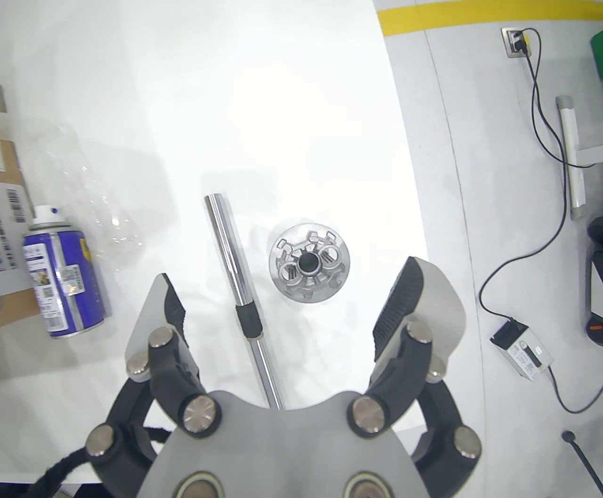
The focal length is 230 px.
(1) How far off is the shiny metal rod at (230, 250) from whoever took this picture? Reply in plain English.
Solution: 210 mm or so.
(2) Distance of the blue spray can at (63, 277) from the lens? Reply in plain English.
Solution: Somewhere near 184 mm.
(3) Of the two, the point at (529, 406) and the point at (397, 260), which is closest to the camera? Reply in plain English.
Solution: The point at (397, 260) is closest.
(4) Say how far the white table at (235, 70) is from the point at (83, 70). Reply in plain English.
Solution: I get 144 mm.
